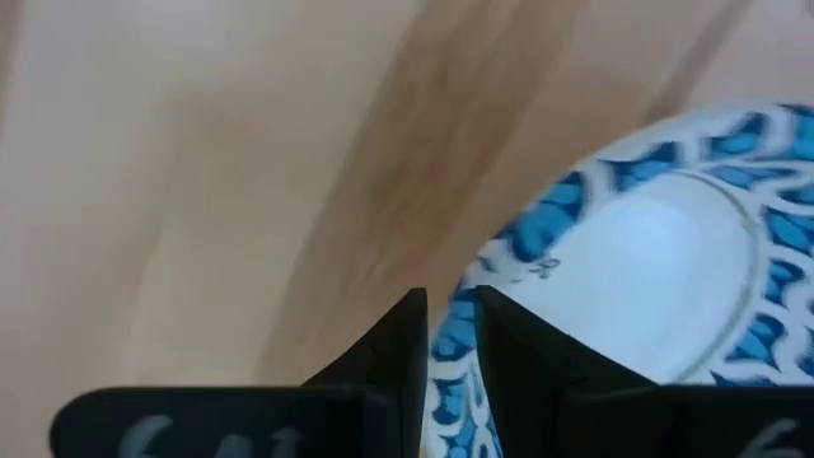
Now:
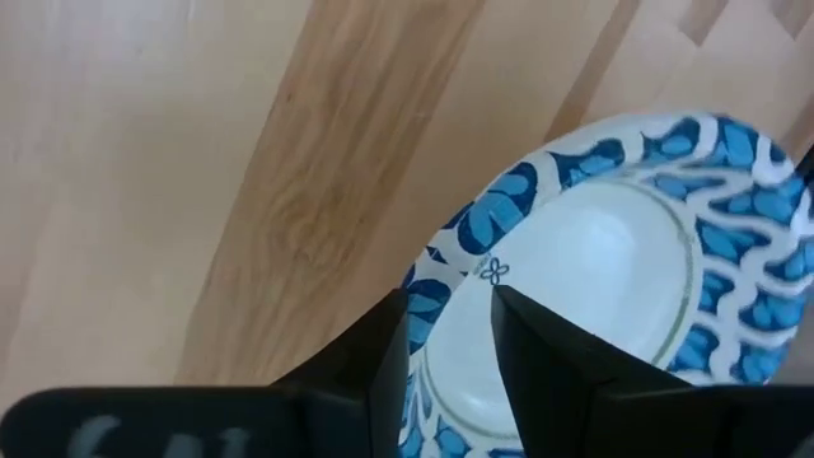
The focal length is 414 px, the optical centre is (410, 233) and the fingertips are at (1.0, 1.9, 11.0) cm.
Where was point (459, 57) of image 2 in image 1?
[562, 46]
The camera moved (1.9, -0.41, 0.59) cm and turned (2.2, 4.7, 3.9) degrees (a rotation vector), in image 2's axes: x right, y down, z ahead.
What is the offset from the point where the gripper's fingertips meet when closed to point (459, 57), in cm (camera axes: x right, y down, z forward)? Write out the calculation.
In image 1: (562, 46)
Lens distortion: small
Corrected for the turn = (562, 46) rotated by (-2.2, -4.7, -3.9) degrees = (511, 61)
Disparity in x = 511 - 459 = 52 px
Pixels from centre = 511 - 410 = 101 px
Depth = (focal length × move right - pixels from centre × move ahead) / disparity = (414 × 1.9 - 101 × 0.59) / 52 = (786.6 - 59.59) / 52 = 727.01 / 52 = 14.0 cm
Right of the camera = (x - centre x) × depth / focal length = (459 - 410) × 14.0 / 414 = 1.7 cm
Down from the camera = (y - centre y) × depth / focal length = (57 - 233) × 14.0 / 414 = -6.0 cm
Offset = (right, down, depth) - fingertips = (1.7, -6.0, 14.0) - (1.0, 1.9, 11.0) = (0.7, -7.9, 3.0) cm
Is that point where the fingertips would close? no
